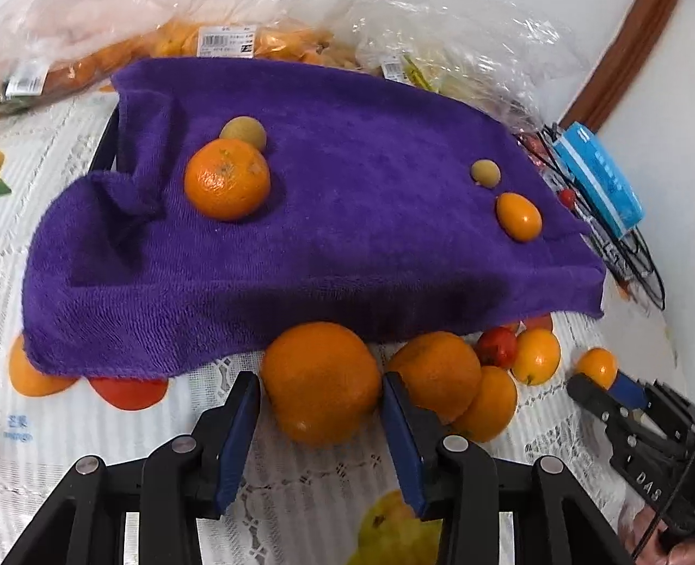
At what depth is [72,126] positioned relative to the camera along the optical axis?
0.533 ft

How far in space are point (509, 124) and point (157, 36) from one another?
0.36 meters

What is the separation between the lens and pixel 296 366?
0.330ft

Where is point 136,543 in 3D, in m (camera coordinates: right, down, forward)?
(-0.074, 0.094, 0.074)

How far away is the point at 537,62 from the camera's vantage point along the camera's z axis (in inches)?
9.29

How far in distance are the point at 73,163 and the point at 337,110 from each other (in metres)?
0.20

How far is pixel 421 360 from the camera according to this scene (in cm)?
11.9

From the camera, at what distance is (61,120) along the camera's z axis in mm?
162

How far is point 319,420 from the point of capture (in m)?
0.10

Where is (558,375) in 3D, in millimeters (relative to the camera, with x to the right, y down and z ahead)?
(145, 60, 189)

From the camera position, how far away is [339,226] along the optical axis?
181 millimetres

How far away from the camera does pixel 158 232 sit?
0.462ft

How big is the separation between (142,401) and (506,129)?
373 mm

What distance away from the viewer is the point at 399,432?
8.7 centimetres

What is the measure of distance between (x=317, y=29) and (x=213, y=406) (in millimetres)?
327

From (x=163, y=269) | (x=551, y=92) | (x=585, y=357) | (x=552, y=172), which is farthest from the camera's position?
(x=551, y=92)

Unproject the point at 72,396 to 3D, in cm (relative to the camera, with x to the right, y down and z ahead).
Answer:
(-10.8, 4.5, 9.4)

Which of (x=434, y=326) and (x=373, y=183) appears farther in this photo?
(x=373, y=183)

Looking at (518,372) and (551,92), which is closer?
(518,372)

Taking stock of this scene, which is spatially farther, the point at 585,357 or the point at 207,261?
the point at 585,357

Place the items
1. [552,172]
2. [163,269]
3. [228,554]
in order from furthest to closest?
[552,172] → [163,269] → [228,554]

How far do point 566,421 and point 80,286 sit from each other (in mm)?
264

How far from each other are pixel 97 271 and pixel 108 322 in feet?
0.08
